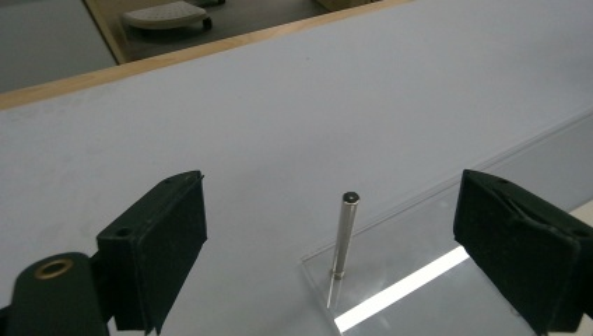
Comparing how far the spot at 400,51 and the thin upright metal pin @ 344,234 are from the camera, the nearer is the thin upright metal pin @ 344,234.
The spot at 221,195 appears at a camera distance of 19.6 cm.
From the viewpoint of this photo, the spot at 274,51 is 31.1 cm away.
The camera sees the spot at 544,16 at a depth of 34.3 cm.
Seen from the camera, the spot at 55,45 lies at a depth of 104.4 cm.
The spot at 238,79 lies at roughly 28.0 cm from the camera.
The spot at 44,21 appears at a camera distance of 99.1 cm.
